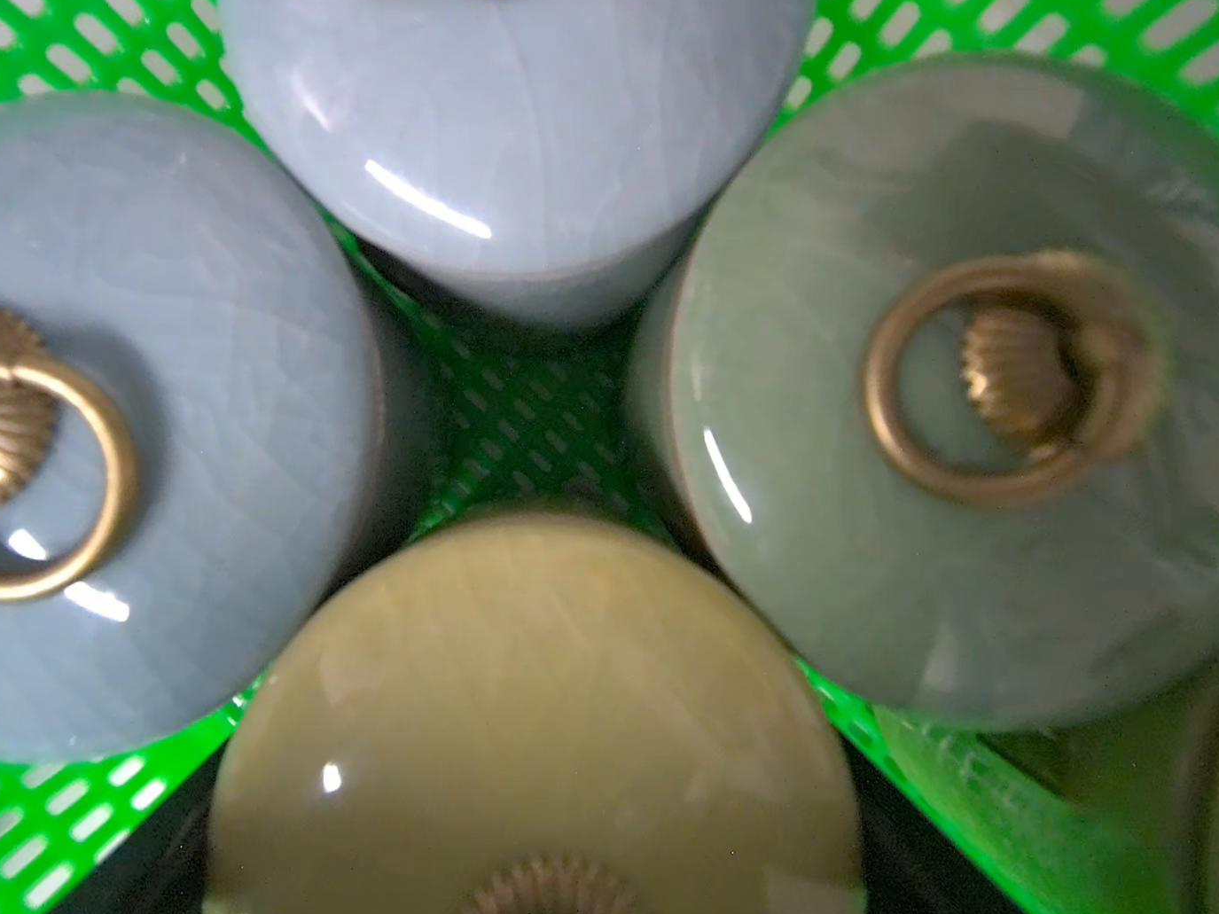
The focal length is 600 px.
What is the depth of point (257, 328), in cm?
7.0
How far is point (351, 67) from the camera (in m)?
0.071
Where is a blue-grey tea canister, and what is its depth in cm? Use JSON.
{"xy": [512, 64], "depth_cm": 7.0}
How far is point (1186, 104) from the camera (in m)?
0.092
